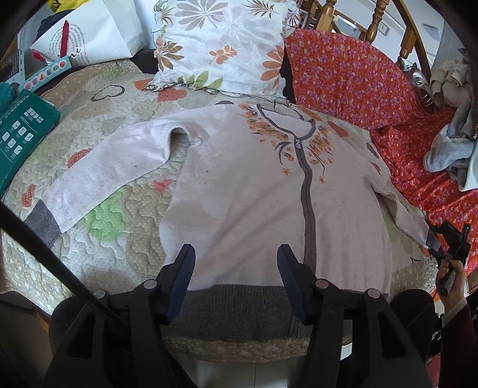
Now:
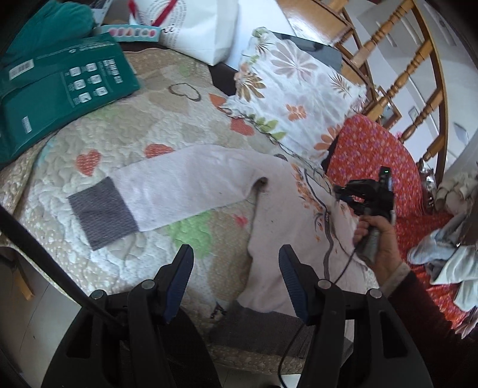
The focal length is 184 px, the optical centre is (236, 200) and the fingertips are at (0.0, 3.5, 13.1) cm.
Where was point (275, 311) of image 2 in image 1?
[221, 283]
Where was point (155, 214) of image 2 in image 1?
[71, 213]
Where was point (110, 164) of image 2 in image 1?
[42, 189]
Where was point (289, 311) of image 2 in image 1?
[247, 281]
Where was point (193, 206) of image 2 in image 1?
[104, 191]
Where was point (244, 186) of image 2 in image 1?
[164, 148]
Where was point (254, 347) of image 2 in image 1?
[214, 335]
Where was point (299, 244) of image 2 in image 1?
[256, 186]
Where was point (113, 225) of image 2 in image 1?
[46, 236]
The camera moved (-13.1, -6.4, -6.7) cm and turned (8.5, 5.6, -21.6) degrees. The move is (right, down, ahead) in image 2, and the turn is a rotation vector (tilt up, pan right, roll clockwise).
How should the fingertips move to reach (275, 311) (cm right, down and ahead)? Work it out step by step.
Same point in image 1: (221, 283)
Lens distortion: too large to triangulate
Depth by eye ≈ 24.1 cm
Right of the camera ≈ 6.0 cm
Down from the camera ≈ 17.1 cm
From the fingertips = (right, down, depth) - fingertips = (6.0, 17.1, 24.1) - (0.0, 3.5, 13.1) = (6.0, 13.6, 11.0) cm
Between the fingers? no
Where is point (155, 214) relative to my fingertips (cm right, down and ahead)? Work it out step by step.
Same point in image 1: (71, 213)
Lens distortion: too large to triangulate
Depth by eye ≈ 22.4 cm
Right of the camera ≈ -10.6 cm
Down from the camera ≈ 1.9 cm
From the fingertips = (right, down, depth) - fingertips = (-10.6, 1.9, 22.4) - (0.0, 3.5, 13.1) = (-10.6, -1.6, 9.3) cm
Between the fingers? no
